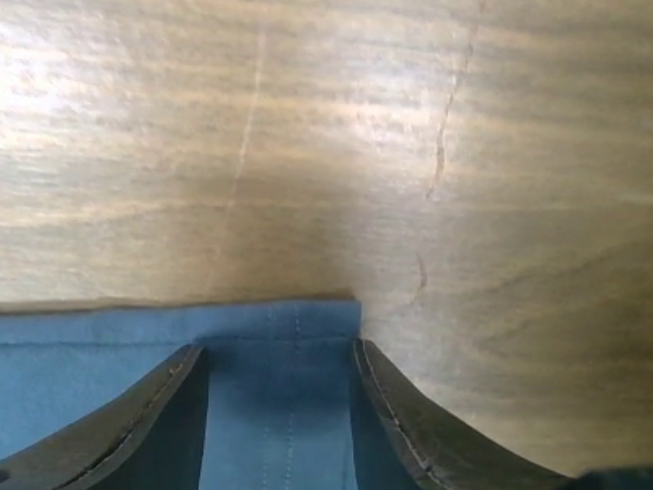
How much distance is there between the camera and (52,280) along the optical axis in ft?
0.49

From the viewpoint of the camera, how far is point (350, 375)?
0.15m

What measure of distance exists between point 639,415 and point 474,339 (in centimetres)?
5.4

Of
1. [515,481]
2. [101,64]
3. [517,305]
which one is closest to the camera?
[515,481]

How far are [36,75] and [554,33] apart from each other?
115 mm

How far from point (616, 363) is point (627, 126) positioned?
0.203 ft

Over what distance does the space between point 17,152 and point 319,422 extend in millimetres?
98

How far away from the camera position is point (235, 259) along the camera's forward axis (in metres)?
0.15

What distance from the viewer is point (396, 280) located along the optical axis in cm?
15.9

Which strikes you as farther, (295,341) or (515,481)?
(295,341)

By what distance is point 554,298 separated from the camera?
6.51 inches

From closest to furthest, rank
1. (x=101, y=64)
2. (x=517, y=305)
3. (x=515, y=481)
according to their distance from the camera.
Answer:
(x=515, y=481) < (x=101, y=64) < (x=517, y=305)

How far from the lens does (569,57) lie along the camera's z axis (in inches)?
5.95

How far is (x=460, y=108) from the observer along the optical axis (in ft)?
0.49

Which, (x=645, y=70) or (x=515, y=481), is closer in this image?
(x=515, y=481)

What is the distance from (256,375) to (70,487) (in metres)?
0.09

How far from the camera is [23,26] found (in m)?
0.14

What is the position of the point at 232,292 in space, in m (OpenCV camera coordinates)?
(-0.023, 0.011, 0.155)

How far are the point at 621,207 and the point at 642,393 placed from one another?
0.05 metres

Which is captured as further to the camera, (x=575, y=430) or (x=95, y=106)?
(x=575, y=430)

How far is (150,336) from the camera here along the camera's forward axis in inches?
6.09

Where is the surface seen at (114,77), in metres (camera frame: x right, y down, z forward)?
(-0.046, -0.037, 0.140)

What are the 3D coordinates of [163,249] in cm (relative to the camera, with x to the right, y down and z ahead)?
(-3.8, 0.1, 15.0)
